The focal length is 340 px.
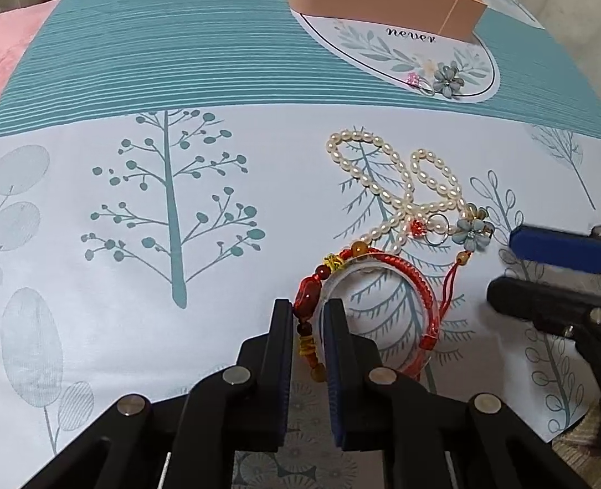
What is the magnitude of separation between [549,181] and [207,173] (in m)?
0.243

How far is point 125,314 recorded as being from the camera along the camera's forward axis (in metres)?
0.126

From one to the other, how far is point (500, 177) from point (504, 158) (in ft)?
0.069

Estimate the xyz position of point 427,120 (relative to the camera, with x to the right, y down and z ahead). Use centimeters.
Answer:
(8.3, -8.0, 20.1)

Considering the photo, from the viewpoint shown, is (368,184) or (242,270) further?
(368,184)

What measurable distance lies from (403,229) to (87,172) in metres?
0.162

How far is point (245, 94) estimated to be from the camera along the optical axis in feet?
0.593

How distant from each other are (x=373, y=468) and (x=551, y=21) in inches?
28.72

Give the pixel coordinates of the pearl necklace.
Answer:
(393, 187)

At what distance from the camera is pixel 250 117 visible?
0.175 metres

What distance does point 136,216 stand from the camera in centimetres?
14.3

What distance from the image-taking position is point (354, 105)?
192 millimetres

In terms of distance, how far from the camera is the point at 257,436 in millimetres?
69

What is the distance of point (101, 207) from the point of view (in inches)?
5.55

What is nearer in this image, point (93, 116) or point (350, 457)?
point (350, 457)

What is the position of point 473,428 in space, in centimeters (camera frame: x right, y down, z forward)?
(3.8, 4.2, 6.1)

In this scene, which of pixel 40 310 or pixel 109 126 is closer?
pixel 40 310

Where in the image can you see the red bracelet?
[376, 298]

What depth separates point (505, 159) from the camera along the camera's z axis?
0.204m
